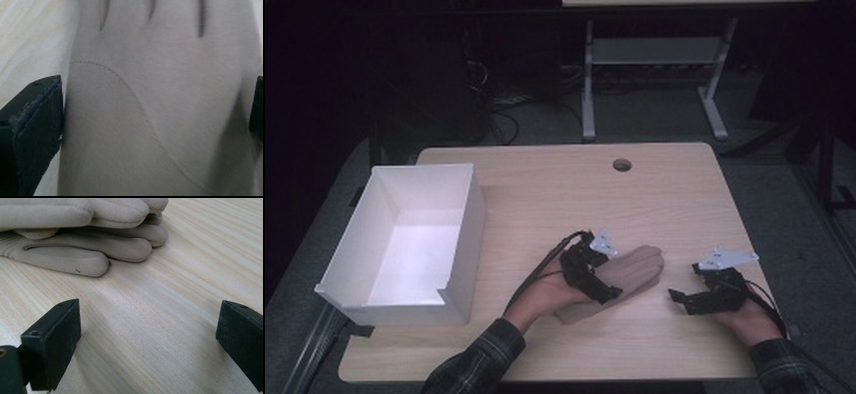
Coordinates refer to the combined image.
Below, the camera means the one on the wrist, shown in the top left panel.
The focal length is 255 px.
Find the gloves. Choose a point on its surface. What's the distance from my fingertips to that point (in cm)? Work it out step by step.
Where the fingertips would meet: pixel (157, 91), depth ≈ 11.4 cm
Gloves: pixel (163, 81), depth ≈ 11.0 cm
Forward = object depth − fingertip depth = 11.0 − 11.4 = -0.4 cm
Right of the fingertips ≈ 0.2 cm
Down from the fingertips ≈ -0.5 cm
Distance = √(forward² + right² + down²) = √((-0.4)² + 0.2² + (-0.5)²) = 0.7 cm
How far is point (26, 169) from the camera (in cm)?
7.0
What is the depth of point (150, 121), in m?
0.099
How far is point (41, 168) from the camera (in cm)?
8.0
